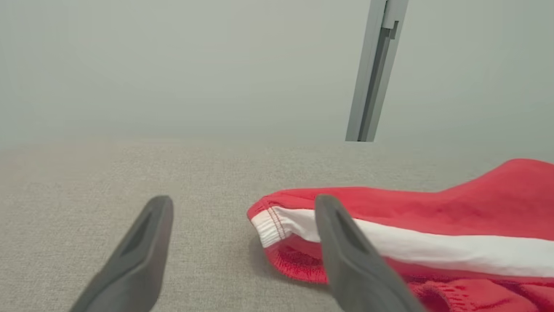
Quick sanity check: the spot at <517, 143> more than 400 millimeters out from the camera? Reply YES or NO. YES
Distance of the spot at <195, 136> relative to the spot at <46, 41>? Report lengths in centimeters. ~34.4 centimeters
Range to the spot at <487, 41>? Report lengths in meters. That's 0.774 meters.
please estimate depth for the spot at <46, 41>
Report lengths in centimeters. I'd say 67.4 centimeters.
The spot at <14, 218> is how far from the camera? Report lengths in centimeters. Somewhere near 29.3 centimeters.
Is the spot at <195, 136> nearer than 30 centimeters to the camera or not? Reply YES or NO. NO
